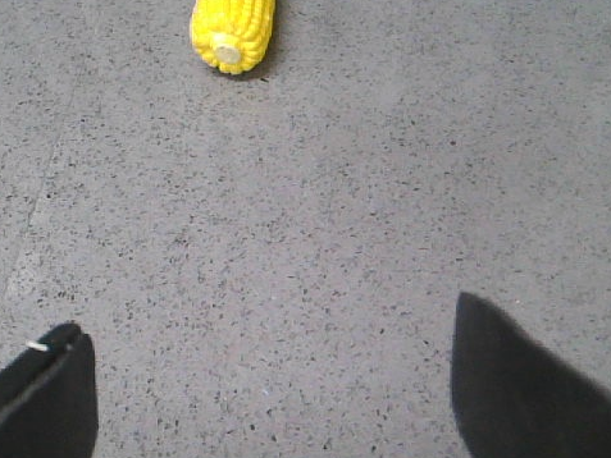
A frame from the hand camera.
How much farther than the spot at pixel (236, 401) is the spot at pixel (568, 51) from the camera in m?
0.144

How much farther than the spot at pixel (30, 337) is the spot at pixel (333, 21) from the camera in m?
0.147

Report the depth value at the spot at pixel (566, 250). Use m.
0.335

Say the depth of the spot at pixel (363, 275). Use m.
0.324

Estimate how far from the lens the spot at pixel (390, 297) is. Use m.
0.317

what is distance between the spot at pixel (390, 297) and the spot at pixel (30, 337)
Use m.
0.175

